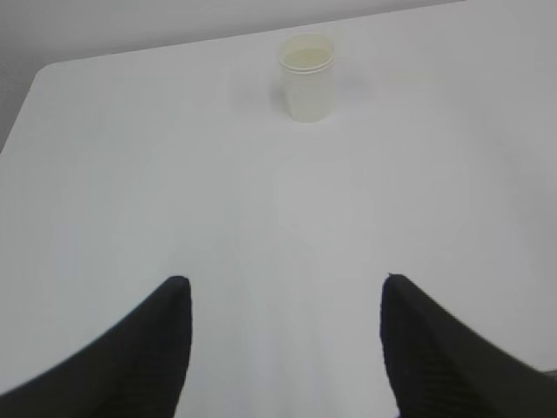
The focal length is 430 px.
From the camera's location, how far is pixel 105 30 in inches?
26.56

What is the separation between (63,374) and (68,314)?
358mm

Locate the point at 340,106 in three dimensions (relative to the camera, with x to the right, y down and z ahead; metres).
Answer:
(0.078, -0.111, 0.540)

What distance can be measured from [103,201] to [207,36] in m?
0.356

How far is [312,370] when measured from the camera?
33.6 centimetres

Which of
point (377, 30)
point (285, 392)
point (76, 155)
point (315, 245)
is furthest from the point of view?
point (377, 30)

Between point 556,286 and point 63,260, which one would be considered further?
point 63,260

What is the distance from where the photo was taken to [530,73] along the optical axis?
1.783 feet

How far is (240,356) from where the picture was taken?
0.348 metres

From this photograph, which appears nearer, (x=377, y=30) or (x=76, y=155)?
(x=76, y=155)

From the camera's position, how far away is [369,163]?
0.474m

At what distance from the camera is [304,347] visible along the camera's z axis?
1.141ft

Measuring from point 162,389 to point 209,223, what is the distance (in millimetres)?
352

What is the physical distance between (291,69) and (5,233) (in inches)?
13.90

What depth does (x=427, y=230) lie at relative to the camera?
0.409 m

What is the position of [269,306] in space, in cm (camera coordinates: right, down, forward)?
(-0.8, 9.8, 37.4)

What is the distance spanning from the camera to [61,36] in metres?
0.674

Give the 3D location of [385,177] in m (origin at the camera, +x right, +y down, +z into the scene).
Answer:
(0.114, -0.019, 0.457)

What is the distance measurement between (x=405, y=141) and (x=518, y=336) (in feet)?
0.765

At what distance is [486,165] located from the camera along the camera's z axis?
1.492ft

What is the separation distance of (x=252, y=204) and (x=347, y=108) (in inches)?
7.25

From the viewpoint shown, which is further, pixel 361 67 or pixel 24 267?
pixel 361 67

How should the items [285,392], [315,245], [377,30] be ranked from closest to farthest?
[285,392] → [315,245] → [377,30]
